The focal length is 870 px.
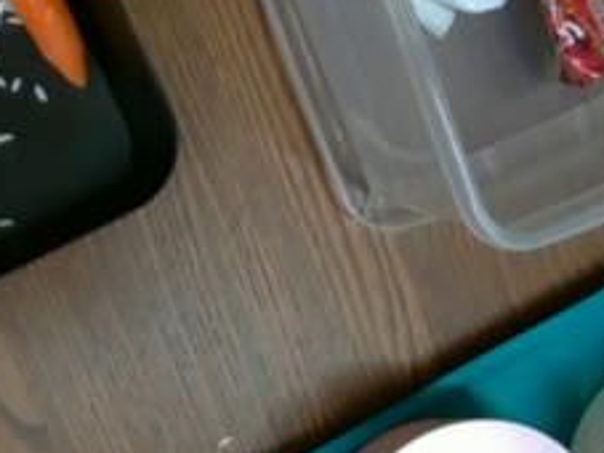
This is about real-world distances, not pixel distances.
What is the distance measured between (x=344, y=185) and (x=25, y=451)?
164mm

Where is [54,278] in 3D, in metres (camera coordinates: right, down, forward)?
(-0.094, 0.020, 0.320)

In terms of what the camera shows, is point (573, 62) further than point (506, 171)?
No

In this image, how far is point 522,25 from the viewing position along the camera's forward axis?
0.373m

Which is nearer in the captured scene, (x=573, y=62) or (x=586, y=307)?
(x=573, y=62)

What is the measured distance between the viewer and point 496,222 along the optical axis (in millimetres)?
277

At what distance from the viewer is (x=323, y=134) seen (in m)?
0.352

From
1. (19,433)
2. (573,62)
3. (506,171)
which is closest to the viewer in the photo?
(19,433)

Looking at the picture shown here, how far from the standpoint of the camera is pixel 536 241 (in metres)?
0.273

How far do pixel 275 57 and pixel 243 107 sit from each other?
0.93 inches

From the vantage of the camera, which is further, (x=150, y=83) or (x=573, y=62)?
(x=573, y=62)

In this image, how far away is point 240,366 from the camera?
0.346m

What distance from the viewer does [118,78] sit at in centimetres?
32.1

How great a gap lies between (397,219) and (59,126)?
0.141 metres

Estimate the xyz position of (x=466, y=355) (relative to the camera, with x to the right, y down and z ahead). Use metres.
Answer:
(0.071, 0.057, 0.379)

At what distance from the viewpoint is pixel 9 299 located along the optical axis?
31.5 cm

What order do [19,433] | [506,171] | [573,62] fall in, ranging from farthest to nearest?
[506,171]
[573,62]
[19,433]

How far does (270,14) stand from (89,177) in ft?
0.310

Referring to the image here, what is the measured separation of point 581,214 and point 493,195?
0.098m

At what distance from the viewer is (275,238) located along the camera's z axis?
1.141ft

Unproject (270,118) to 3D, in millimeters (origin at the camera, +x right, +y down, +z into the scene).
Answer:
(-13, -42, 344)

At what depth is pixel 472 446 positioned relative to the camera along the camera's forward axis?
355 millimetres

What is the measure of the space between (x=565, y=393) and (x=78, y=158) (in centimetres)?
23.5
